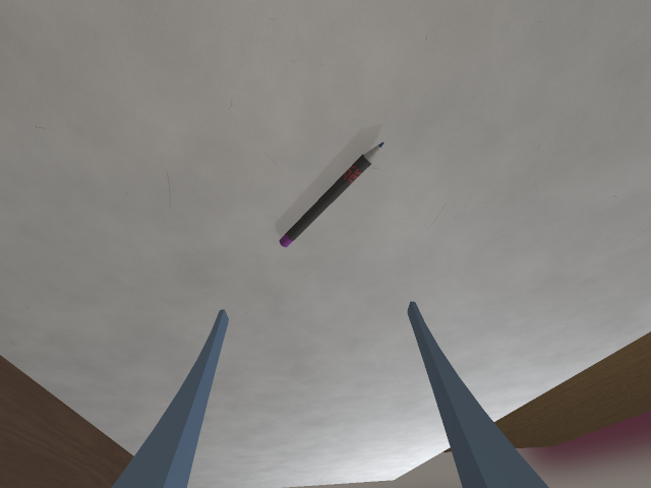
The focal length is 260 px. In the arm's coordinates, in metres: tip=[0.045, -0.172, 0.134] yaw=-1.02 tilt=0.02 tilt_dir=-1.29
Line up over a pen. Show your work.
Pen: pixel (331, 195)
Where the gripper would land: (314, 231)
Offset right in the image ≈ 0.012 m
Offset up in the image ≈ 0.034 m
Image right, in the arm's axes = (cos(yaw), sin(yaw)) = (cos(-1.02), sin(-1.02)) = (0.523, -0.852)
Image up, in the arm's axes = (-sin(yaw), cos(yaw)) = (0.852, 0.523)
Move = offset right · image right + offset up · image up = 0.012 · (0.523, -0.852) + 0.034 · (0.852, 0.523) = (0.035, 0.008) m
Target = tip + move = (0.045, -0.172) + (0.035, 0.008) = (0.080, -0.164) m
Length of the move = √(0.035² + 0.008²) = 0.036 m
Already lined up (within 0.02 m)? 0.036 ≥ 0.02, so no
